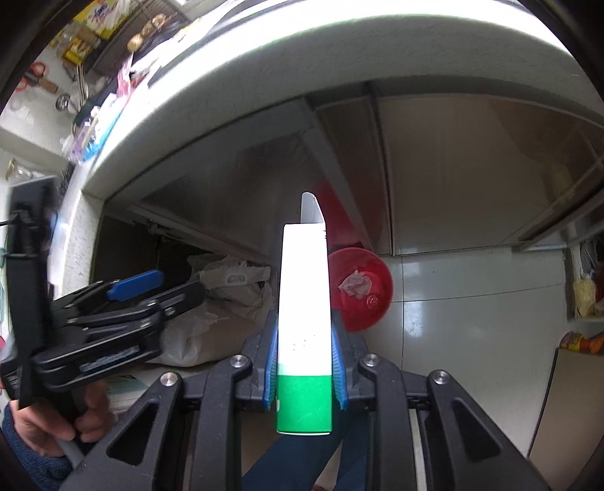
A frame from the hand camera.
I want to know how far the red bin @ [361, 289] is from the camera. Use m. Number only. 0.758
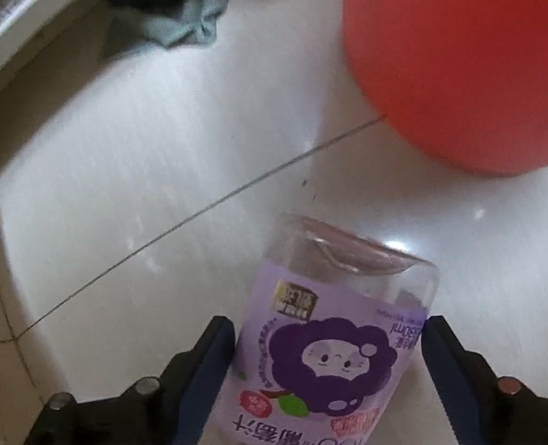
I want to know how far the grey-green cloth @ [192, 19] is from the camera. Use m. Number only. 0.156
